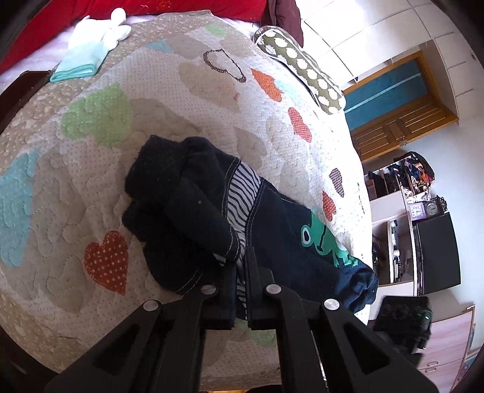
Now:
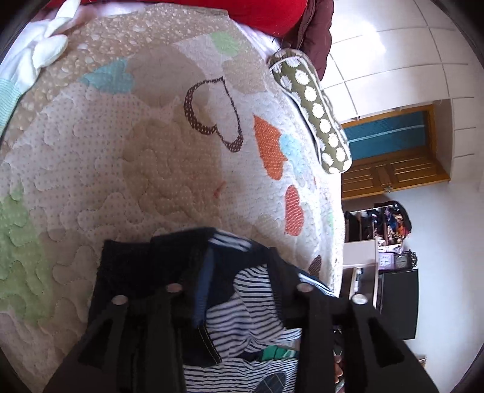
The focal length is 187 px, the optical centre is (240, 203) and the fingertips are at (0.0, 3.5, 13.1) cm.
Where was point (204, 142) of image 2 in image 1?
[221, 75]
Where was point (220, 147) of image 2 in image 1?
[232, 78]
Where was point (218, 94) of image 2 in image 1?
[222, 57]
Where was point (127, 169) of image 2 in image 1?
[182, 77]
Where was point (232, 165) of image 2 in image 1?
[242, 87]
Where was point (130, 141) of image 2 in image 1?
[180, 69]
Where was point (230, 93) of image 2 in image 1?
[230, 56]
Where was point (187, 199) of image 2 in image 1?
[218, 95]
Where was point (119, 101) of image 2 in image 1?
[169, 55]
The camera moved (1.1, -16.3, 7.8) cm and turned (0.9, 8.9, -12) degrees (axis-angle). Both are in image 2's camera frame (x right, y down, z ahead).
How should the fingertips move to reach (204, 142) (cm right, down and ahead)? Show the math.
In image 1: (221, 75)
Lens distortion: too large to triangulate
Estimated depth ≈ 19.3 cm
Right of the camera ≈ -3.9 cm
Down from the camera ≈ -6.7 cm
From the fingertips = (right, down, depth) − fingertips = (-3.9, -6.7, 19.3) − (0.0, 3.5, 13.1) = (-3.9, -10.2, 6.2) cm
Between the fingers? no
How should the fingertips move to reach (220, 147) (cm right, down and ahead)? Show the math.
In image 1: (232, 78)
Lens distortion: too large to triangulate
Estimated depth ≈ 21.2 cm
Right of the camera ≈ -2.3 cm
Down from the camera ≈ -6.7 cm
From the fingertips = (right, down, depth) − fingertips = (-2.3, -6.7, 21.2) − (0.0, 3.5, 13.1) = (-2.3, -10.2, 8.1) cm
Between the fingers? no
